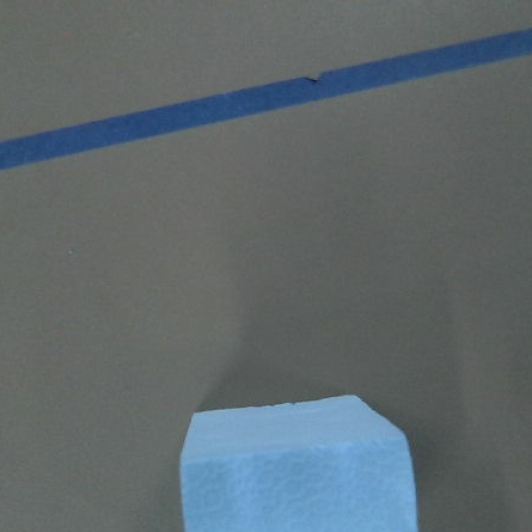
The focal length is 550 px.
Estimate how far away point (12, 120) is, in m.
0.196
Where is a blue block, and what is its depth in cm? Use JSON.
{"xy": [298, 490], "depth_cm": 14.0}
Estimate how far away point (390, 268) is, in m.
0.210
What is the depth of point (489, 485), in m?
0.211
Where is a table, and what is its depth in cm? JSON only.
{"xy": [251, 239], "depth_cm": 20.5}
